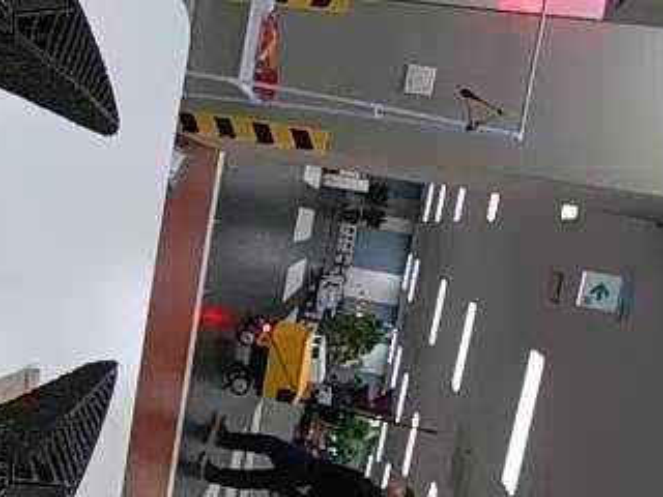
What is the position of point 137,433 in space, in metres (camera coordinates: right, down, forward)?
(-1.120, 1.073, 2.503)

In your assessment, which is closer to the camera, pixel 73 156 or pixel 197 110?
pixel 73 156

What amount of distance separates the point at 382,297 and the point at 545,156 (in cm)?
1238.6

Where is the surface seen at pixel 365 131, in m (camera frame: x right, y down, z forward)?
(0.149, -0.525, 2.024)

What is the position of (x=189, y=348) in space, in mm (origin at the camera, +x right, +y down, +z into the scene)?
(-1015, 717, 3133)

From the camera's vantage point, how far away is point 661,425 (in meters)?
2.423

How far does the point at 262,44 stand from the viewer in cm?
181.2

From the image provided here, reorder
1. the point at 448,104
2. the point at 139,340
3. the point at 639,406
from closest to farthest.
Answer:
the point at 139,340 < the point at 448,104 < the point at 639,406

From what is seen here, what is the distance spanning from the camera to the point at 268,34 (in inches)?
71.72

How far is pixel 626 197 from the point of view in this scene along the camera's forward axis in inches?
82.05

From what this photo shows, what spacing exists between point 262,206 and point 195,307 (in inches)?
66.45

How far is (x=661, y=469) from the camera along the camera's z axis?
7.771 ft

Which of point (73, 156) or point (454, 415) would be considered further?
point (454, 415)

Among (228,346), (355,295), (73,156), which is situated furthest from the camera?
(355,295)

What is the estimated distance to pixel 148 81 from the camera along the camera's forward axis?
1.475 feet

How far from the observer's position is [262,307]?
17.746ft

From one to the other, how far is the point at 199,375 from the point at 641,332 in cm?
297.7

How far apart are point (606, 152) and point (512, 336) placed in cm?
321.9

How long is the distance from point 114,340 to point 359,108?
1.721m

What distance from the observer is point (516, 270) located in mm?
5021

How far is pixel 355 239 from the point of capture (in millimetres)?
14349

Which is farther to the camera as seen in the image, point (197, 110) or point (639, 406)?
point (639, 406)

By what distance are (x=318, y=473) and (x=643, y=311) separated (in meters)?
3.259
